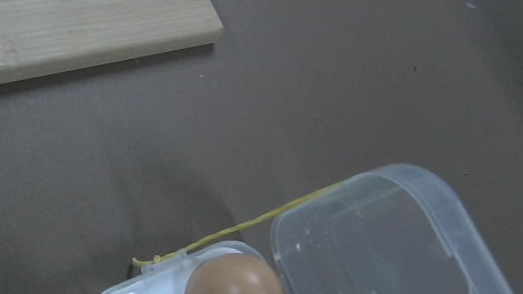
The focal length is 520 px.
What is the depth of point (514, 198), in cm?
41.9
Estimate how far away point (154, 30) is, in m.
0.318
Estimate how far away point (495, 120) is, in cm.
45.4
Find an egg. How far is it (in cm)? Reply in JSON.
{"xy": [233, 282], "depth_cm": 22.5}
